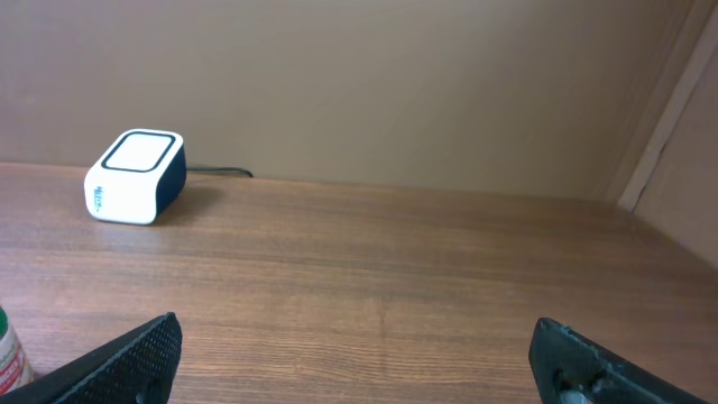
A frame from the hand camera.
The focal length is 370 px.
Q: Going 700 mm along the direction the fingers point: short of the small white box at pixel (136, 178) still?
A: No
B: Yes
A: A: No
Q: For alignment with the small white box at pixel (136, 178), would you move the gripper left or right?
A: right
B: left
A: B: left
